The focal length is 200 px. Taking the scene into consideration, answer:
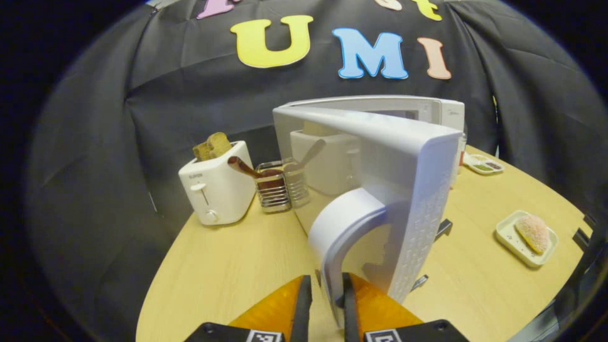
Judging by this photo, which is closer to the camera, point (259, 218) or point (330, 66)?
point (259, 218)

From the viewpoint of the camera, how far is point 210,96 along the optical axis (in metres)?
0.720

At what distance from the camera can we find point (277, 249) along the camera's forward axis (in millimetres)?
369

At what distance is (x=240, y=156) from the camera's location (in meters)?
0.558

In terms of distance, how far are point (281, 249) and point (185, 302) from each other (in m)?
0.237

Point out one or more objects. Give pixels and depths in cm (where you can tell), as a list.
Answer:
- white toaster (215, 182): 42.8 cm
- plate (510, 239)
- wire rack (274, 185)

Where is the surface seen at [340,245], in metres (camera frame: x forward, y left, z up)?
(0.088, -0.017, -0.040)

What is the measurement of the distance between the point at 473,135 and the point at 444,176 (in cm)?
128.9

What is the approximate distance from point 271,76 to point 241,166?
566mm

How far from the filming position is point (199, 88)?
69.2 centimetres

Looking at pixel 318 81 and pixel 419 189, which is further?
pixel 318 81

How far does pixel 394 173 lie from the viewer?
0.273 feet

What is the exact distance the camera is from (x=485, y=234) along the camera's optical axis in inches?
10.59

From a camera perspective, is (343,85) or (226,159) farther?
(343,85)

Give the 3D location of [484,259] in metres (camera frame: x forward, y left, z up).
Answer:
(0.215, -0.329, -0.176)

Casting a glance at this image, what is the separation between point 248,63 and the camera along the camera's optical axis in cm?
70.8

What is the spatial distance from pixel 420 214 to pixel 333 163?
0.080 m

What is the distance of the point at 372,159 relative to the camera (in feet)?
0.318
